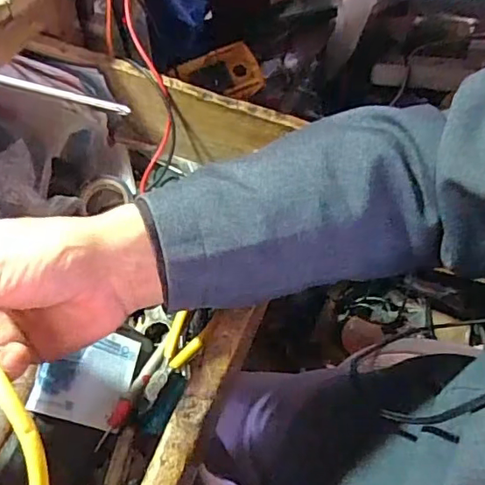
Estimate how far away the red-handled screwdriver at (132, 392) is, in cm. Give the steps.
Edges: (162, 344), (98, 450)
Actual size across the view ≈ 9.1 cm
Apparent size = √((162 - 98)² + (450 - 344)²) = 124 px
Focal length ≈ 550 px
Distance = focal length · actual size / apparent size = 550 · 9.1 / 124 = 40.4 cm
